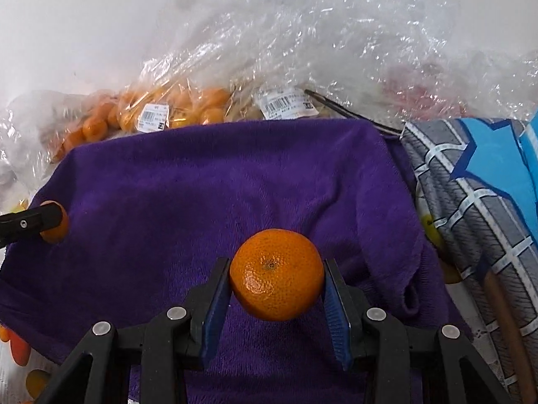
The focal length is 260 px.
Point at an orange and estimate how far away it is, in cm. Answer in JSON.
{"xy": [277, 272], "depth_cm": 9.8}
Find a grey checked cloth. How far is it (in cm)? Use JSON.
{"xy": [480, 219], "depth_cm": 11.3}
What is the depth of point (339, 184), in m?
0.190
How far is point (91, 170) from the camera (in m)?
0.227
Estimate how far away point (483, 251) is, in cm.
11.2
